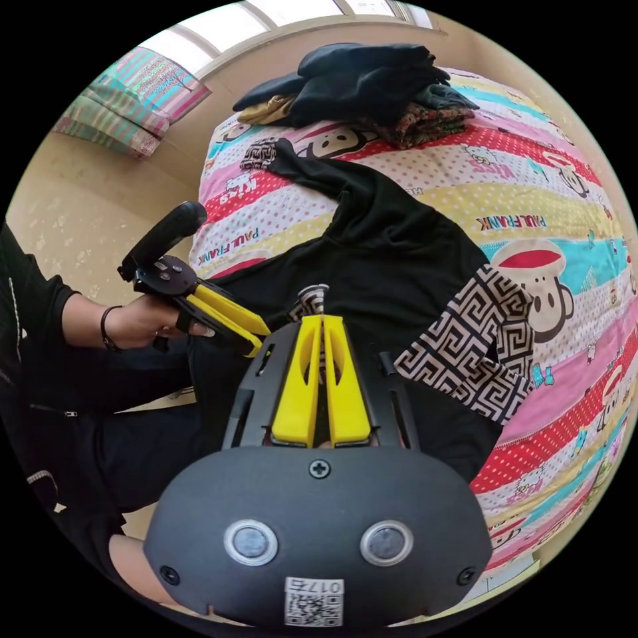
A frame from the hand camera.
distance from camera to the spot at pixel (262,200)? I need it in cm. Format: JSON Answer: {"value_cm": 27.4}
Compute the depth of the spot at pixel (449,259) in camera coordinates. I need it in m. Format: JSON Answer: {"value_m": 0.180}
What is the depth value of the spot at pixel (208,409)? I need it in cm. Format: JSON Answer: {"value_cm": 27.7}
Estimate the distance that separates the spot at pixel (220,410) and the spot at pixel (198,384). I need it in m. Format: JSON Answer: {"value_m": 0.065}
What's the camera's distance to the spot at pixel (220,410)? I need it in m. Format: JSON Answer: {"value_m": 0.271}
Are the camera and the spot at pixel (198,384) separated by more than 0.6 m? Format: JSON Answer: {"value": false}
